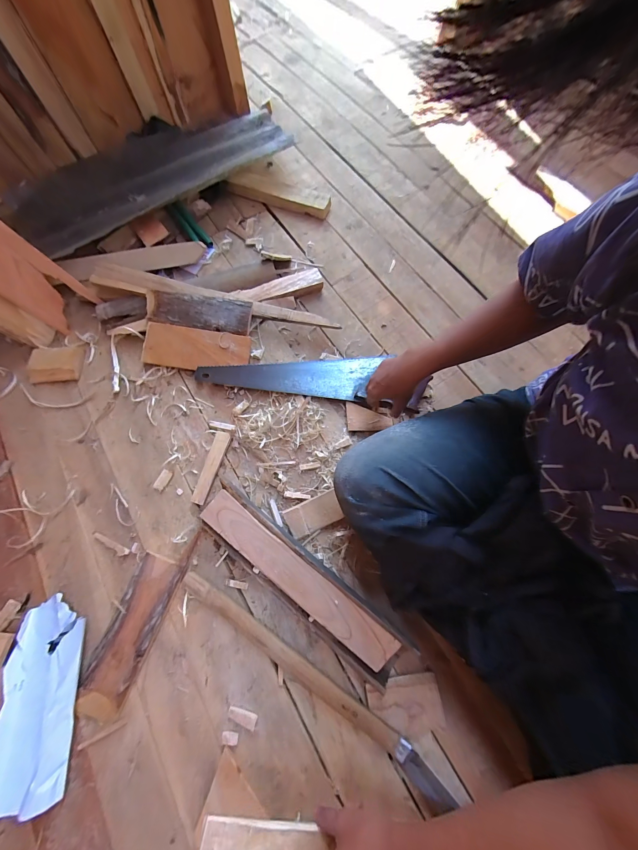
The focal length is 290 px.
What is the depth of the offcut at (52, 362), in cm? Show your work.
Edges: (26, 366), (84, 361)
Actual span ≈ 13.4 cm
Span in pixels = √((84 - 26)² + (366 - 361)²) = 58 px
Distance = focal length · actual span / span in pixels = 290 · 13.4 / 58 = 67.0 cm
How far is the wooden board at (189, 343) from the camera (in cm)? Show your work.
Edges: (143, 342), (249, 358)
Actual span ≈ 24.5 cm
Span in pixels = √((249 - 143)² + (358 - 342)²) = 107 px
Distance = focal length · actual span / span in pixels = 290 · 24.5 / 107 = 66.4 cm
